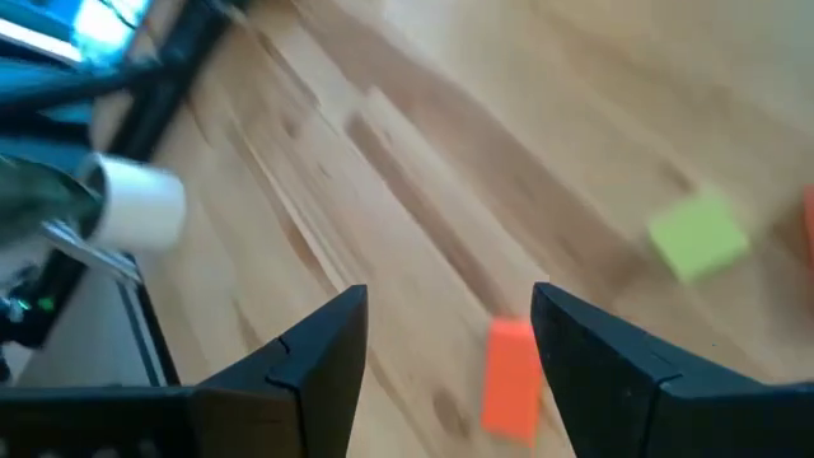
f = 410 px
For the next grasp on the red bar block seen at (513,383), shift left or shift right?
right

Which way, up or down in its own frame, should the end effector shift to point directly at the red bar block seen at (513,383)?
It's down.

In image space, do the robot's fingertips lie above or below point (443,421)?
The robot's fingertips appear above point (443,421) in the image.

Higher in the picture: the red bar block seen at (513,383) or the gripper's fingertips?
The gripper's fingertips are higher in the picture.

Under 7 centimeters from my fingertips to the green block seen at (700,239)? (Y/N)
N

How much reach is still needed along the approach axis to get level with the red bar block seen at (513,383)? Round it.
Around 0.09 meters to go.

